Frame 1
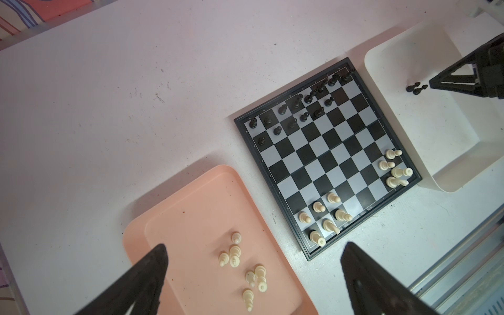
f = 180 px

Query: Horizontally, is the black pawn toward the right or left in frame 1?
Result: Right.
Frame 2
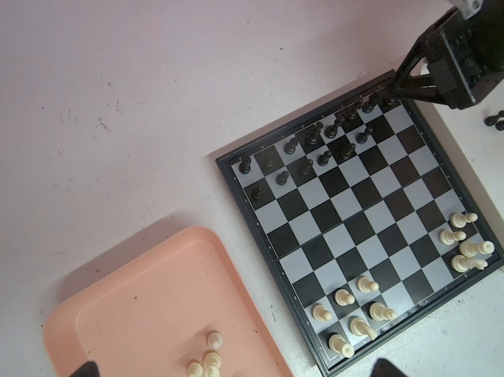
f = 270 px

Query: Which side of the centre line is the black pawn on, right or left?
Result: Right.
